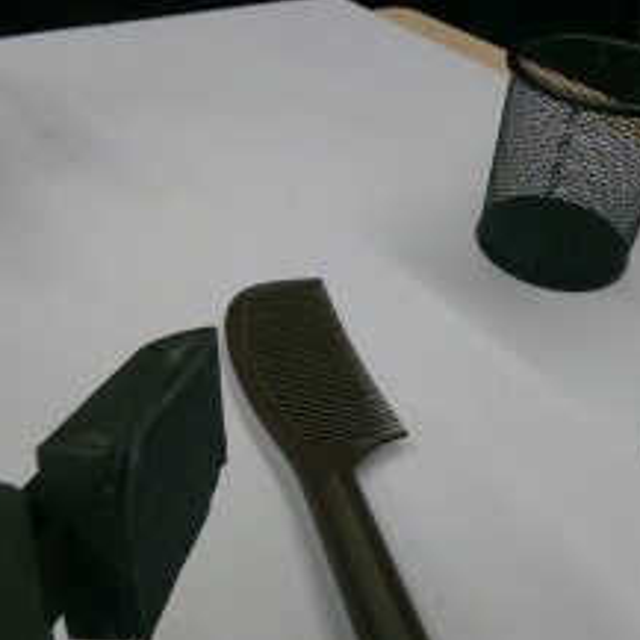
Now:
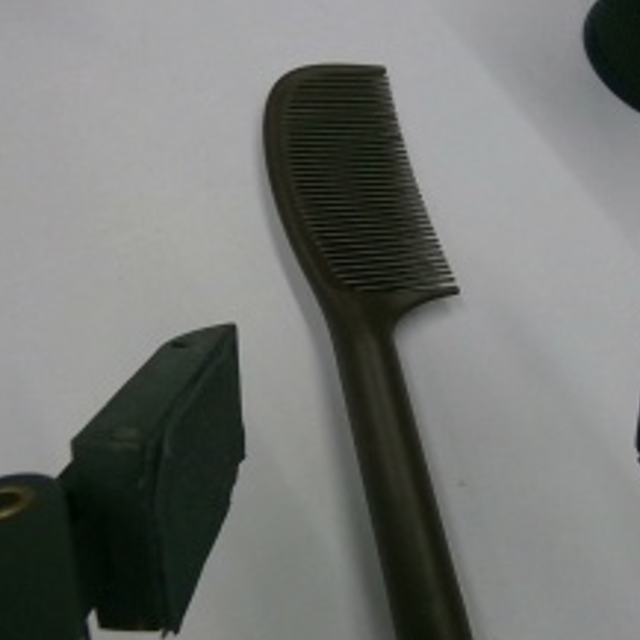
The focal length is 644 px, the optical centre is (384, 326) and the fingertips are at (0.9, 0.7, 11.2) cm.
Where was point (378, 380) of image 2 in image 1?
[344, 507]
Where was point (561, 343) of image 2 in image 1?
[506, 466]
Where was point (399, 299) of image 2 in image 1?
[357, 444]
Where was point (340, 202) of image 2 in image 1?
[296, 377]
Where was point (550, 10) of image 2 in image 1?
[446, 225]
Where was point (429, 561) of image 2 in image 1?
out of view
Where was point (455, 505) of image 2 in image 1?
[435, 619]
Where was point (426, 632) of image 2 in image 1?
out of view
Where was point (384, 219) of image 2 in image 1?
[336, 386]
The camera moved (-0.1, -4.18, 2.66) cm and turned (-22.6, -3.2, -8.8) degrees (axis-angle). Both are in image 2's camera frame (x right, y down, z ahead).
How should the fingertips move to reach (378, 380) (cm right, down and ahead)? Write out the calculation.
Same point in image 1: (344, 507)
Lens distortion: small
Corrected for the turn = (344, 507) rotated by (22.6, 3.2, 8.8) degrees = (374, 244)
Parallax in y = 244 - 380 = -136 px
Pixels from centre = 244 - 326 = -82 px
Depth = (focal length · move down - pixels from centre · move ahead) / parallax = (644 · (-4.18) - (-82) · 2.66) / (-136) = (-2691.92 - (-218.12)) / (-136) = -2473.8 / (-136) = 18.2 cm
Right of the camera = (x - centre x) · depth / focal length = (378 - 384) · 18.2 / 644 = -0.2 cm
Down from the camera = (y - centre y) · depth / focal length = (380 - 326) · 18.2 / 644 = 1.5 cm
Offset = (right, down, depth) - fingertips = (-0.2, 1.5, 18.2) - (0.9, 0.7, 11.2) = (-1.1, 0.8, 7.0) cm
Would closing now pinch that exact spot? no
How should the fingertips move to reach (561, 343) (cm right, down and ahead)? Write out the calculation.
Same point in image 1: (506, 466)
Lens distortion: small
Corrected for the turn = (506, 466) rotated by (22.6, 3.2, 8.8) degrees = (539, 230)
Parallax in y = 230 - 343 = -113 px
Pixels from centre = 230 - 326 = -96 px
Depth = (focal length · move down - pixels from centre · move ahead) / parallax = (644 · (-4.18) - (-96) · 2.66) / (-113) = (-2691.92 - (-255.36)) / (-113) = -2436.56 / (-113) = 21.6 cm
Right of the camera = (x - centre x) · depth / focal length = (561 - 384) · 21.6 / 644 = 5.9 cm
Down from the camera = (y - centre y) · depth / focal length = (343 - 326) · 21.6 / 644 = 0.6 cm
Offset = (right, down, depth) - fingertips = (5.9, 0.6, 21.6) - (0.9, 0.7, 11.2) = (5.0, -0.1, 10.4) cm
Would closing now pinch that exact spot? no
